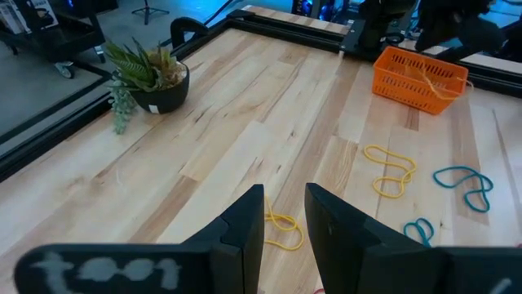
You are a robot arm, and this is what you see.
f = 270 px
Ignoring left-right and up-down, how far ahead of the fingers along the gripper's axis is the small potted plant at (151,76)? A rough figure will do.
Roughly 12 in ahead of the tips.
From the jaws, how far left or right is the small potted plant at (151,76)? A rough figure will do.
Estimate: 7 in to the left.
